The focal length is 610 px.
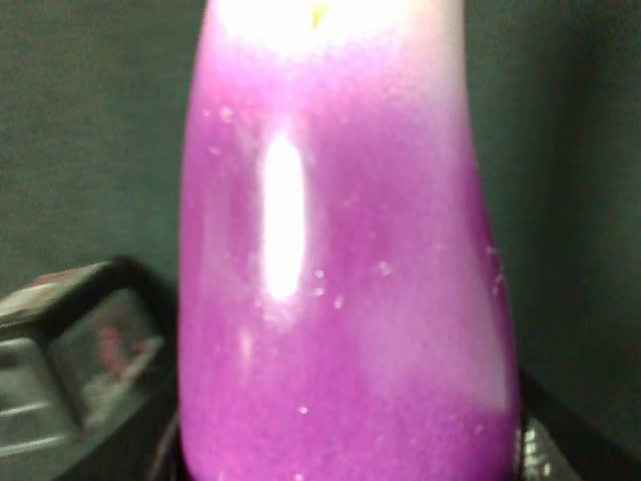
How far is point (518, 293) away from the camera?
0.816 ft

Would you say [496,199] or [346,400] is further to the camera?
[496,199]

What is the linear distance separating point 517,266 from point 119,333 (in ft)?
0.513

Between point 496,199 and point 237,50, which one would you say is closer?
point 237,50

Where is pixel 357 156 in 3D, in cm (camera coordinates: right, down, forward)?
(0.4, -1.0, 7.3)

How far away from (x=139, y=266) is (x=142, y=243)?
1.0 centimetres

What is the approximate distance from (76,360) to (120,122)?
0.307 feet

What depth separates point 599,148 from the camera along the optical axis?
231 mm

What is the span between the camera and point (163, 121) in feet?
0.782

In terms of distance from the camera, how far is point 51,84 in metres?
0.237

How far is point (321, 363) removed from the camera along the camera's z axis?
7.2 centimetres

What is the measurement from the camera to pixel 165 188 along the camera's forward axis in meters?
0.246

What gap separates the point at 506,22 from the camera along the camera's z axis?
22.1cm

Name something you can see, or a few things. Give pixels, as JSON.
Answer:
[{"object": "eggplant", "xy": [341, 301]}]

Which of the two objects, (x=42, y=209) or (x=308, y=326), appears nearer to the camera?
(x=308, y=326)

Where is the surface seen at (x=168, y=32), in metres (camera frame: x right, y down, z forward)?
(-0.057, -0.077, 0.229)

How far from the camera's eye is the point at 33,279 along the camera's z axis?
259 mm

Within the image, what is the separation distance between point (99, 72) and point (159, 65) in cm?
2.3
